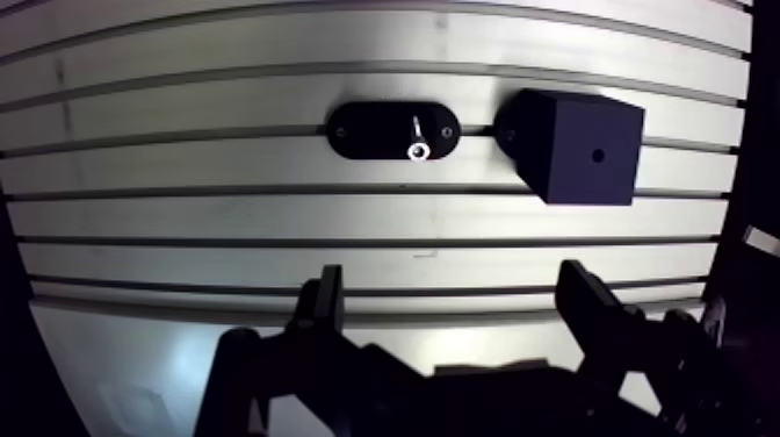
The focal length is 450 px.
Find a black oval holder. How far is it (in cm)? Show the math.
Position in the image: (366, 131)
Edges: (324, 130), (461, 130)
Apparent span = 461 − 324 = 137 px
Real span ≈ 10.7 cm
Depth = focal length × real span ÷ apparent span = 450 × 10.7 ÷ 137 = 35.1 cm
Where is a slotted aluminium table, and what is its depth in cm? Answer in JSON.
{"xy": [232, 221], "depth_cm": 38.3}
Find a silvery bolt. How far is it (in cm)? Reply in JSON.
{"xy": [419, 152], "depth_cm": 30.8}
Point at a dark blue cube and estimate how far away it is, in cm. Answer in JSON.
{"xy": [579, 145], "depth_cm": 28.2}
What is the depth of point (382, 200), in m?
0.374
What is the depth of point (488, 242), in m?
0.393
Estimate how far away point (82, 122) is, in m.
0.346
